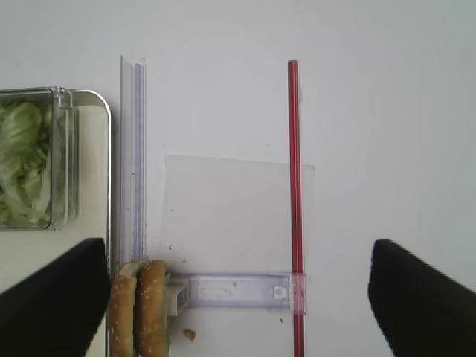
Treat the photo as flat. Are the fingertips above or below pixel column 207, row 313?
Above.
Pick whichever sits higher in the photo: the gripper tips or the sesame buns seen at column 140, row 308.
The gripper tips.
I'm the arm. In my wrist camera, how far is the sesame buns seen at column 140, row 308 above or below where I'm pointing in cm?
14.2 centimetres down.
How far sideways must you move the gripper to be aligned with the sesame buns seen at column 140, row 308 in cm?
8.0 centimetres left.
